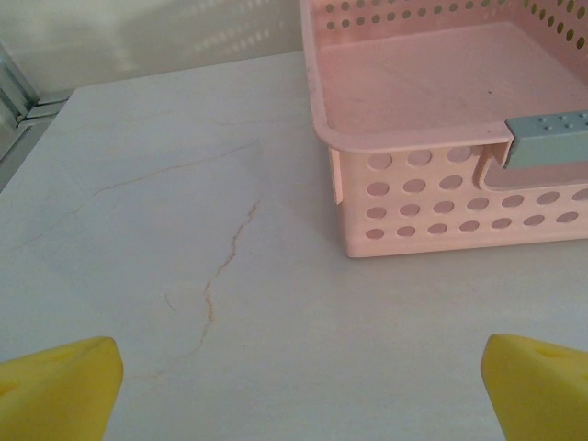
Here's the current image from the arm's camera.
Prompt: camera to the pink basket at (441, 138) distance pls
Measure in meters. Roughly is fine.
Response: 0.12

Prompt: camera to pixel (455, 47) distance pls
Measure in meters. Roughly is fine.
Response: 0.33

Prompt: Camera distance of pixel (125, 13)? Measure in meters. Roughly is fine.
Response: 0.38

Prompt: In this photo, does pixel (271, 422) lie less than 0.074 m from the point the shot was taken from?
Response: no

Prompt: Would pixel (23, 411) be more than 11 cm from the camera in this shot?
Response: no

